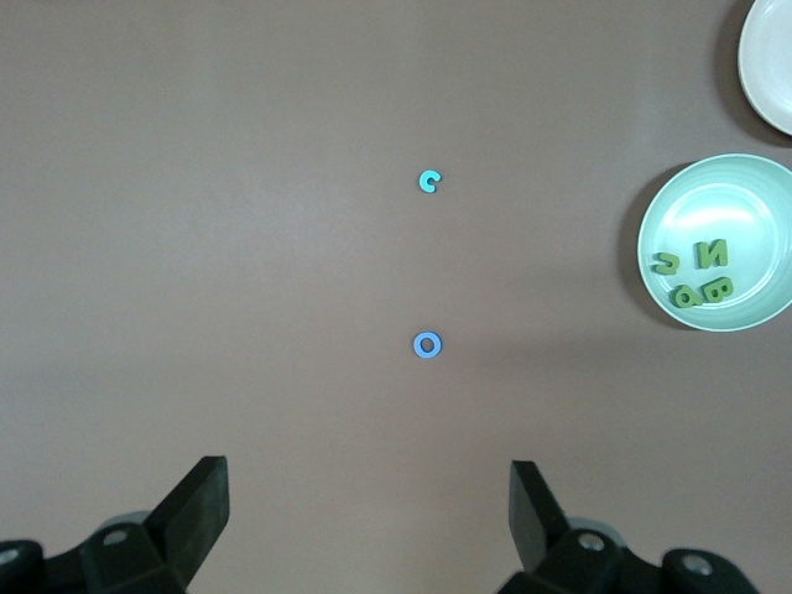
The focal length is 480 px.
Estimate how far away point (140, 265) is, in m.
0.603
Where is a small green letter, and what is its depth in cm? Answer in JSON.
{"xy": [715, 253], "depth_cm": 54.7}
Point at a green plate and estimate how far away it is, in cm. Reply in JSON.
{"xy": [715, 228], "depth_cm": 55.1}
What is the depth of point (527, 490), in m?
0.129
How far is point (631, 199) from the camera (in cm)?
55.7
